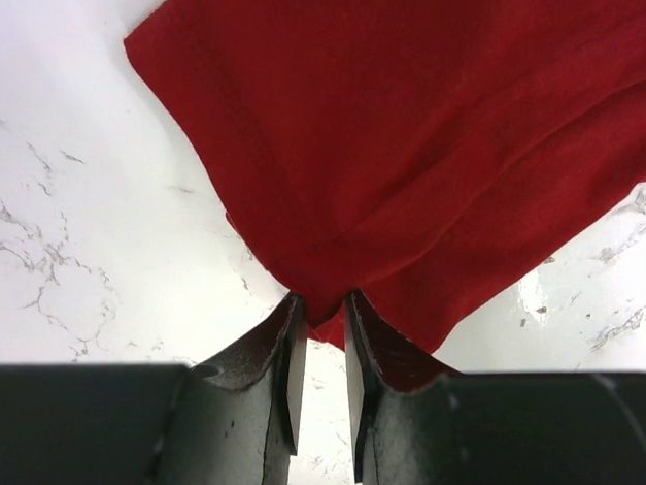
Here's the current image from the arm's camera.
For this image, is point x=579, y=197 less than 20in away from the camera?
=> yes
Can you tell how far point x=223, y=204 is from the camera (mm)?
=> It's about 180mm away.
